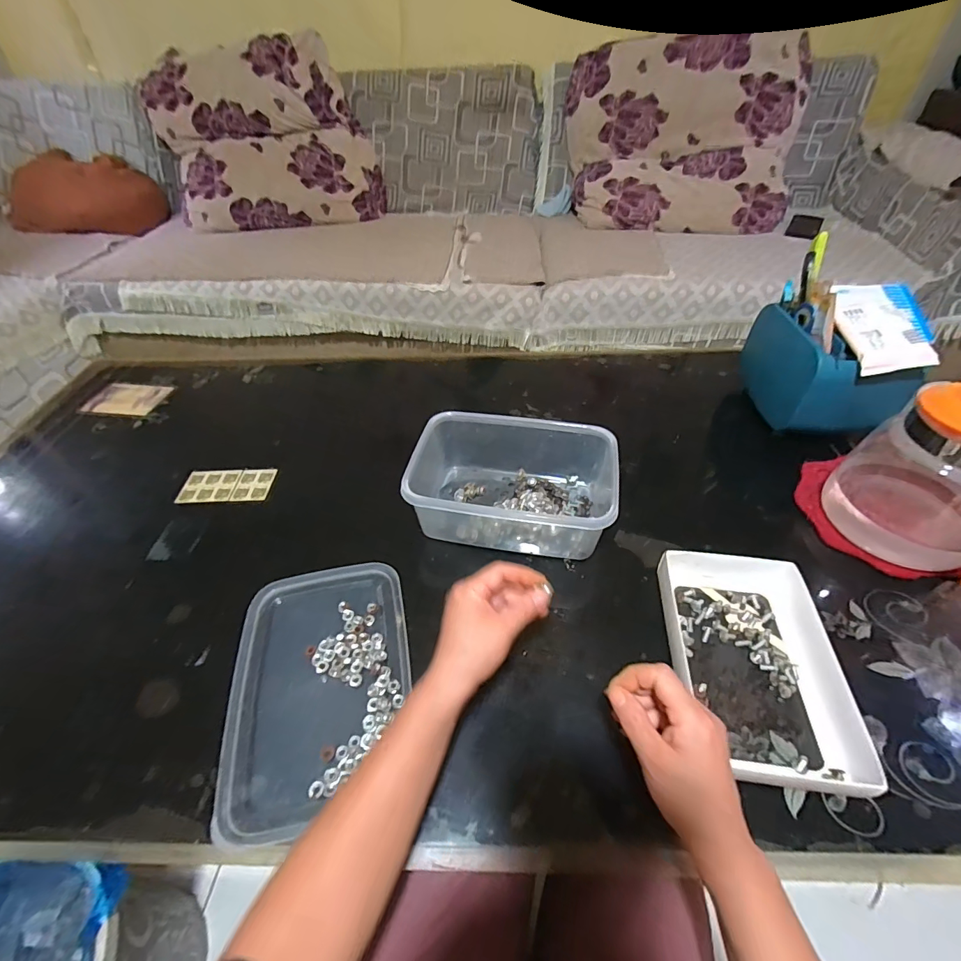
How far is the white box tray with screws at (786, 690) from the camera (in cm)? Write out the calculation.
Edge pixels: (666, 551), (884, 794)
Real size ≈ 31.9 cm
Apparent size = sqrt((884 - 666)^2 + (794 - 551)^2) = 326 px
Focal length ≈ 440 px
Depth = focal length * real size / apparent size = 440 * 31.9 / 326 = 43.1 cm
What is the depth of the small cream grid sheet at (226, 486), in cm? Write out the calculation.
Edge pixels: (181, 487), (272, 485)
Real size ≈ 13.2 cm
Apparent size = sqrt((272 - 181)^2 + (487 - 485)^2) = 91 px
Depth = focal length * real size / apparent size = 440 * 13.2 / 91 = 63.8 cm
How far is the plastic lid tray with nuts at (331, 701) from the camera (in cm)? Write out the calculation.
Edge pixels: (335, 568), (289, 842)
Real size ≈ 27.3 cm
Apparent size = sqrt((335 - 289)^2 + (842 - 568)^2) = 278 px
Depth = focal length * real size / apparent size = 440 * 27.3 / 278 = 43.2 cm
